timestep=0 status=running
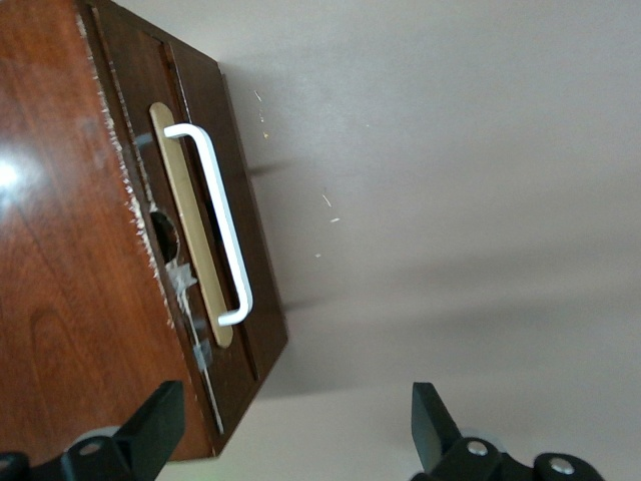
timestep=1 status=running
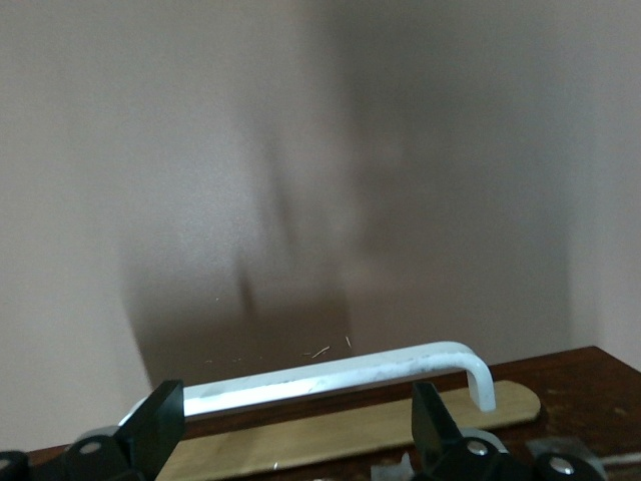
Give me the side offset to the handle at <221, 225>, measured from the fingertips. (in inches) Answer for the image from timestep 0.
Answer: 2.8 inches left
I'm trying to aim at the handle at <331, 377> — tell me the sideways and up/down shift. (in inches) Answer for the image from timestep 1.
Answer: 0.5 inches right / 0.2 inches up
